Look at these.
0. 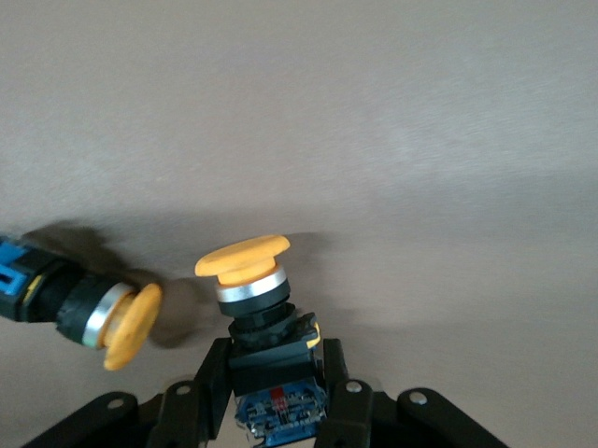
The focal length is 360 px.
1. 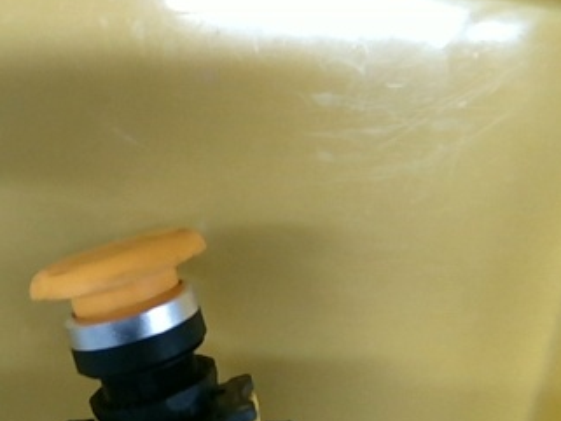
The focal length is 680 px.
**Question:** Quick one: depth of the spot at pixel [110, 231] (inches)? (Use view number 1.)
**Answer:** Roughly 6.8 inches from the viewpoint.

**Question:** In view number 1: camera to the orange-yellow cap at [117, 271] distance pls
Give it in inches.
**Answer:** 5.3 inches or so.

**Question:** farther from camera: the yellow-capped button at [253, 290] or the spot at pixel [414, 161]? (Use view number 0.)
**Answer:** The spot at pixel [414, 161] is the more distant one.

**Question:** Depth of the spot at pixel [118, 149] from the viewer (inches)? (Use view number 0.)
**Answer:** It's roughly 6.6 inches from the lens.

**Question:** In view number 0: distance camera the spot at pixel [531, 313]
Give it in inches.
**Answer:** The depth is 6.8 inches.

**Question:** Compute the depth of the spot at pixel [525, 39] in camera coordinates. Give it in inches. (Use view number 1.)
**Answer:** I'd say 6.7 inches.

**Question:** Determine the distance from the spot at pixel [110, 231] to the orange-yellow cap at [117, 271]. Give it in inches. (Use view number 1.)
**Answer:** Roughly 1.6 inches in a straight line.

